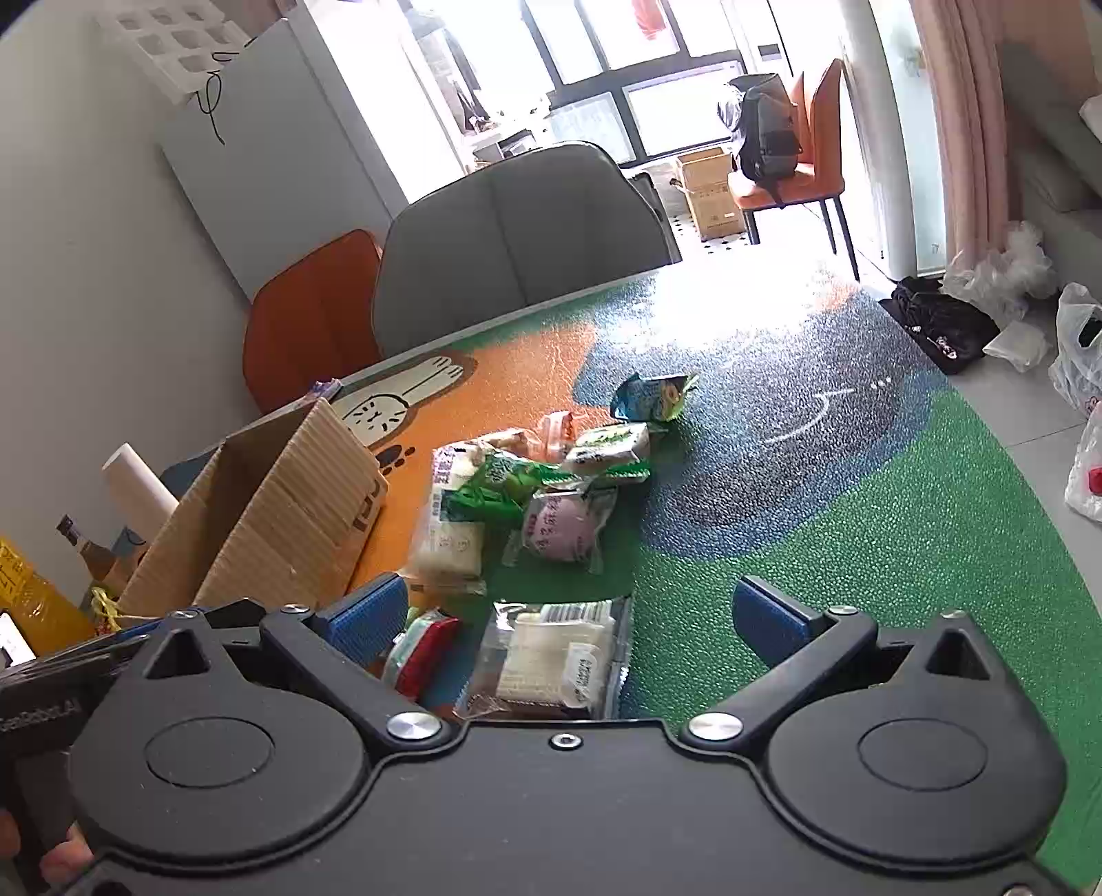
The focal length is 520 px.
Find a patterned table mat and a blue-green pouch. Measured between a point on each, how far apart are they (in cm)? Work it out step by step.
Patterned table mat: pixel (861, 538), depth ≈ 23.1 cm
Blue-green pouch: pixel (651, 397), depth ≈ 35.1 cm
Gap across the image ≈ 12.5 cm
Depth gap = 35.1 − 23.1 = 12.0 cm
Distance = √(gap across the image² + depth gap²) = √(12.5² + 12.0²) = 17.3 cm
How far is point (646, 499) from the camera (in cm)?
31.0
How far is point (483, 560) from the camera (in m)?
0.32
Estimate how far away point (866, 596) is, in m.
0.21
